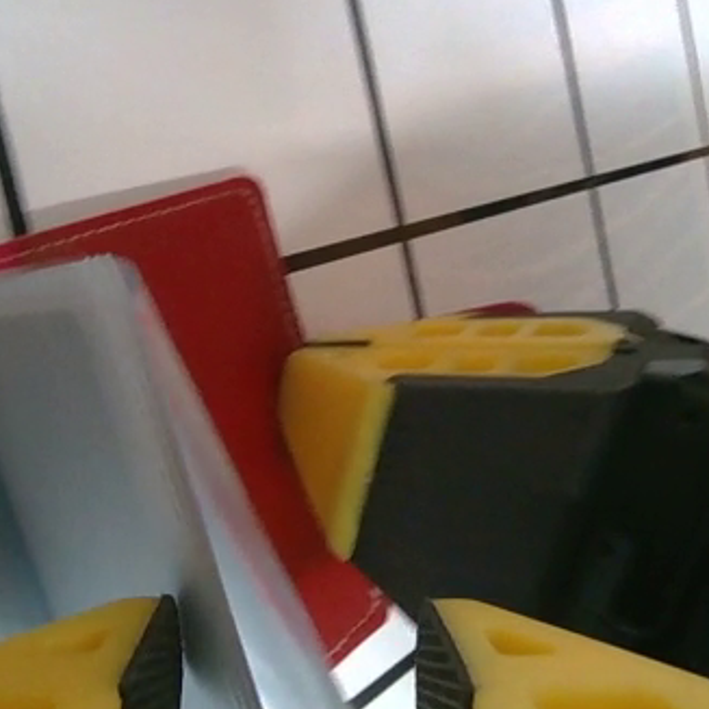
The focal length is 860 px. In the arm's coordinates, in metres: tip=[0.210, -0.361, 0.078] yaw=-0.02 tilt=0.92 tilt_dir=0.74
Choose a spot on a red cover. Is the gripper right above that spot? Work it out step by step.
Red cover: at (200, 246)
Spot straight below the gripper: (71, 579)
Error right in the image ≈ 0.034 m
Error up in the image ≈ 0.059 m
Image right, in the arm's axes = (cos(yaw), sin(yaw)) = (cos(-0.02), sin(-0.02)) = (1.000, -0.020)
Image up, in the arm's axes = (-sin(yaw), cos(yaw)) = (0.020, 1.000)
Move = error right × image right + error up × image up = 0.034 × (1.000, -0.020) + 0.059 × (0.020, 1.000) = (0.035, 0.058) m
Target = tip + move = (0.210, -0.361) + (0.035, 0.058) = (0.245, -0.303) m
Length of the move = √(0.035² + 0.058²) = 0.068 m
Lined up (within 0.02 m)? 0.068 ≥ 0.02, so no
